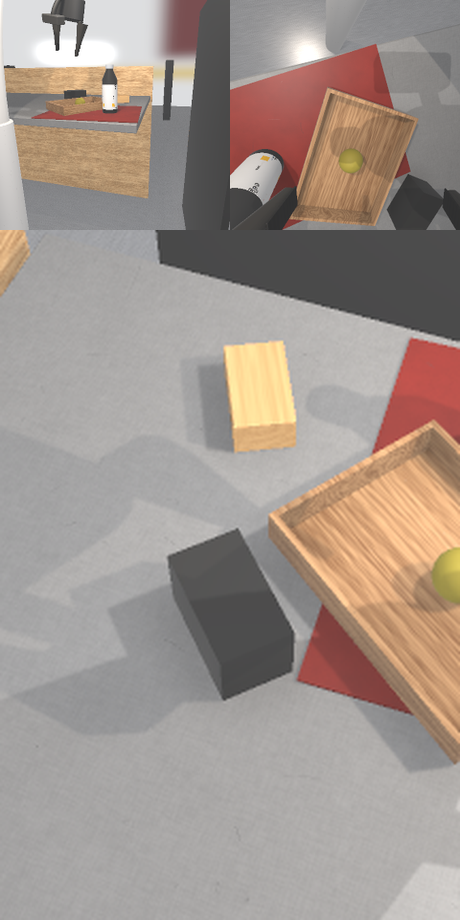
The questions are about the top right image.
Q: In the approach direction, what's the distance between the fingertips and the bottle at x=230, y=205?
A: Approximately 5.5 cm.
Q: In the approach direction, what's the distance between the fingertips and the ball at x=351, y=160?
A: Approximately 16.8 cm.
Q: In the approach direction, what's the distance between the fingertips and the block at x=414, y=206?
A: Approximately 18.9 cm.
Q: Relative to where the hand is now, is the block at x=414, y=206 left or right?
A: Right for the block at x=414, y=206.
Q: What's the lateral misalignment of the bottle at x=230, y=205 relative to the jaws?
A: Just about 13.5 cm to the left.
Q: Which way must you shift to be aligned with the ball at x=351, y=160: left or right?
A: It's left for the ball at x=351, y=160.
